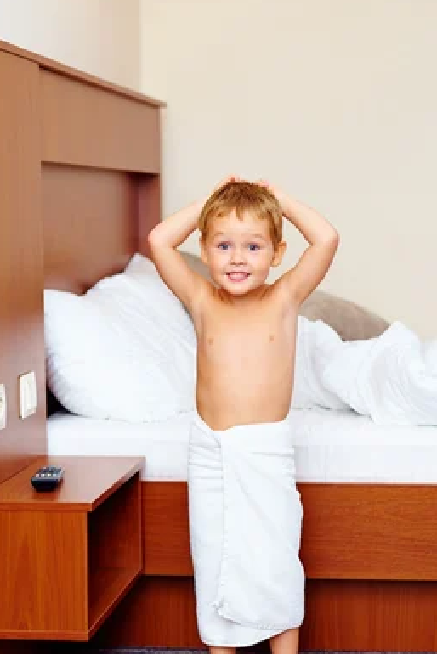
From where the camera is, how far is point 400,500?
8.64ft

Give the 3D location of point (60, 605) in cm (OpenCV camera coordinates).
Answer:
(-28, 49, 228)

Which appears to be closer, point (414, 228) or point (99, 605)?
point (99, 605)

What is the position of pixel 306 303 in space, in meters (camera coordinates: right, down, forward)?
(0.26, -0.07, 3.81)

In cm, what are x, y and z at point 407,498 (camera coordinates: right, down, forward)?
(39, 35, 263)

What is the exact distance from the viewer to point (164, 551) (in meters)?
2.72

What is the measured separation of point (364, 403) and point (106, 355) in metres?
0.59

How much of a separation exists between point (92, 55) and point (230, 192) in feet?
4.76

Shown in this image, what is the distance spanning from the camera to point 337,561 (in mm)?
2662

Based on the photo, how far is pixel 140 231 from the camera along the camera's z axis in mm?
4163

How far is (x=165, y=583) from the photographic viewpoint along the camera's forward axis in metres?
2.77

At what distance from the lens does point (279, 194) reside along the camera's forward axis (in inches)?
101

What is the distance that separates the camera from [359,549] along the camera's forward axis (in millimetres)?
2655

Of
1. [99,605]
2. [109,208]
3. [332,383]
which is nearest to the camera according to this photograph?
[99,605]

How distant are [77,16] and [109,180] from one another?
48cm

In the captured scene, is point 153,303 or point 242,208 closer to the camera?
point 242,208

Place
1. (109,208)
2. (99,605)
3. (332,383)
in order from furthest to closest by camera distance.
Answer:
(109,208) → (332,383) → (99,605)

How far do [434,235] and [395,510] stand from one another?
6.04ft

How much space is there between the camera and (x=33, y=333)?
8.72ft

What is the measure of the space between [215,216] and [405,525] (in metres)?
0.76

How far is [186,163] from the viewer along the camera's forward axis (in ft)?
14.3

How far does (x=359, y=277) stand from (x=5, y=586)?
7.57ft
